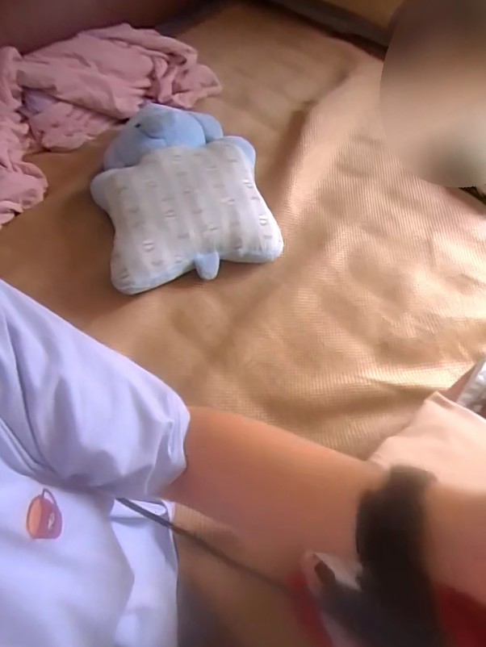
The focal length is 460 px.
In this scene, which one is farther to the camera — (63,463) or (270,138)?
(270,138)

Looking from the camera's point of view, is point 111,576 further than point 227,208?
No

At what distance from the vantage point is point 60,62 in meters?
1.085

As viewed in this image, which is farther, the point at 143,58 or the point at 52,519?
the point at 143,58

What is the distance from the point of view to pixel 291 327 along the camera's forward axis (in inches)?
36.43

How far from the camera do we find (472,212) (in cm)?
104.3

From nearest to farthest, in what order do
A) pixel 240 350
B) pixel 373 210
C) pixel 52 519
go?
pixel 52 519 → pixel 240 350 → pixel 373 210

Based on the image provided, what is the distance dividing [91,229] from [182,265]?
1.087 ft

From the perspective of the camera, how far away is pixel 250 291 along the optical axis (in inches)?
37.92

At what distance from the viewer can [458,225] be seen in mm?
1051

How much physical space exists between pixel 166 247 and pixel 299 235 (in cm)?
30.4

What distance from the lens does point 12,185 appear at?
1043mm

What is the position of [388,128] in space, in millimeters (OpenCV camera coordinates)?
(415, -555, 1299)

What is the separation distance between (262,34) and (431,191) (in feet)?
2.393

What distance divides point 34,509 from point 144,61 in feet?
3.937

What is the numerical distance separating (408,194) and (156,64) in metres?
0.745

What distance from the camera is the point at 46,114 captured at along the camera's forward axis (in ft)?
3.670

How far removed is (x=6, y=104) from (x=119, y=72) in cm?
29.0

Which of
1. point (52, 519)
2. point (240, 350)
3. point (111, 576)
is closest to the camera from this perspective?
point (52, 519)

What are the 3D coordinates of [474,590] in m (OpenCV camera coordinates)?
(0.112, 0.130, 0.222)

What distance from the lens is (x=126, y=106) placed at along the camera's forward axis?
1.187 meters

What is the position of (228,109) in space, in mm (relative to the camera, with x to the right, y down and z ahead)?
(-40, -578, 1231)

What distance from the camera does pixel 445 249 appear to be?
1009 millimetres
